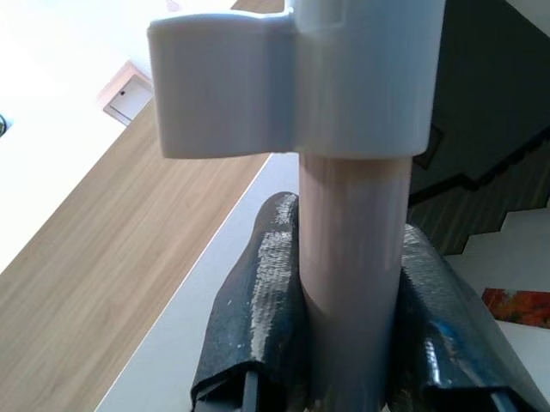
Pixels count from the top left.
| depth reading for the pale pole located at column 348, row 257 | 2.2 inches |
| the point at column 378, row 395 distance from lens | 2.5 inches |
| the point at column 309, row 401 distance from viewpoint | 2.5 inches |
